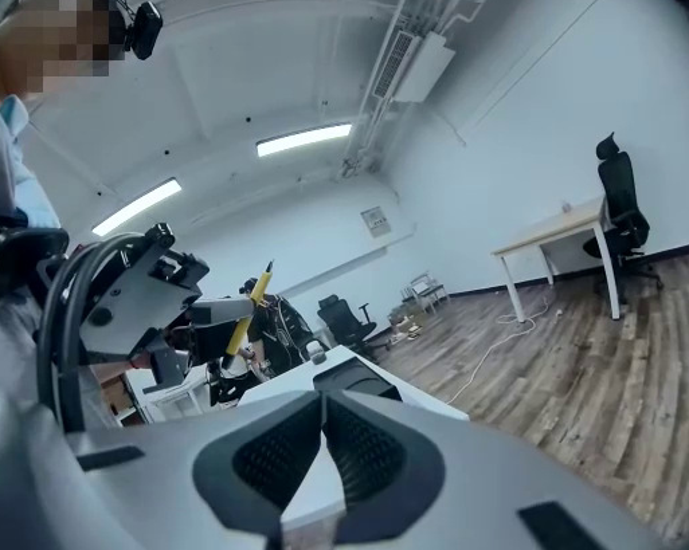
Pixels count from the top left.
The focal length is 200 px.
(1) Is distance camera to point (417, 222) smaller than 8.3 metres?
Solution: yes
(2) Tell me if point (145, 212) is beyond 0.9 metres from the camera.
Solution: yes
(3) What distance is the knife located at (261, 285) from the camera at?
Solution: 0.25 metres
